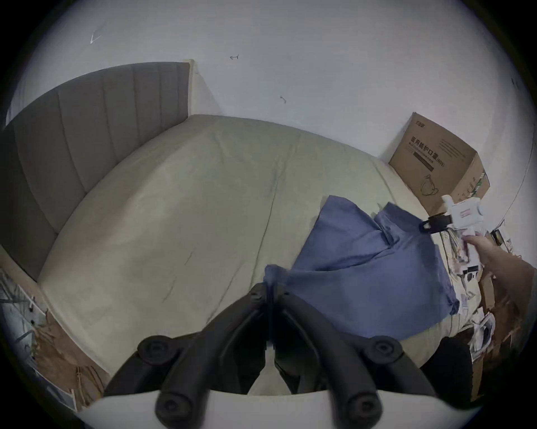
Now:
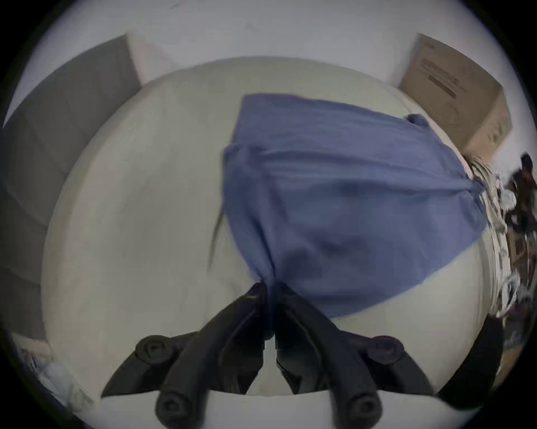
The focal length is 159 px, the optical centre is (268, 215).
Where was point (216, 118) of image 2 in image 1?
[267, 185]
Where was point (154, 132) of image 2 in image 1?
[226, 178]
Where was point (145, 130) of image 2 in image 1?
[218, 172]
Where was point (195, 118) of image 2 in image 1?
[254, 180]
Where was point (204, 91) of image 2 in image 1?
[255, 158]
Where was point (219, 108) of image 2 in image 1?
[268, 177]
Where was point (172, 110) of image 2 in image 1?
[236, 165]
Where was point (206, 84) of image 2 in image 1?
[255, 151]
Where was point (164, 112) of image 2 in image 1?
[230, 165]
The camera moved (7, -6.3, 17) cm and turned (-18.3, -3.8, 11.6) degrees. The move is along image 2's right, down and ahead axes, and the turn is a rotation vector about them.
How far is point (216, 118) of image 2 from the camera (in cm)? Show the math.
In image 1: (267, 185)
Lens distortion: too large to triangulate
Estimated depth ≈ 19.6 cm
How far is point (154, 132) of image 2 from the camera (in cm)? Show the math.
In image 1: (226, 178)
Lens distortion: too large to triangulate
Estimated depth ≈ 19.1 cm
